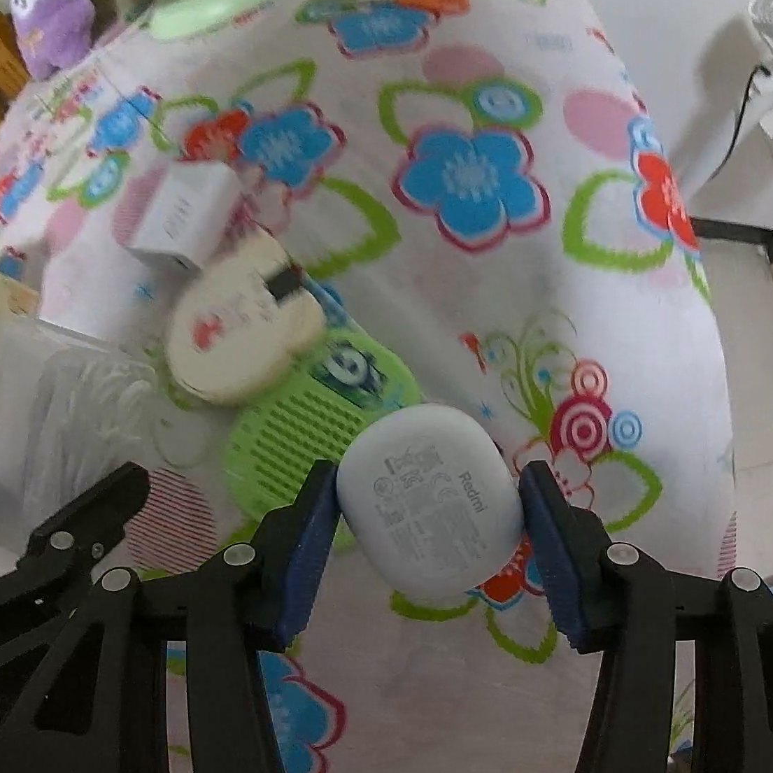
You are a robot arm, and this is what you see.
How wide is the white earbud case, so I know how far to open the claw, in cm? Number only. -> 4.3
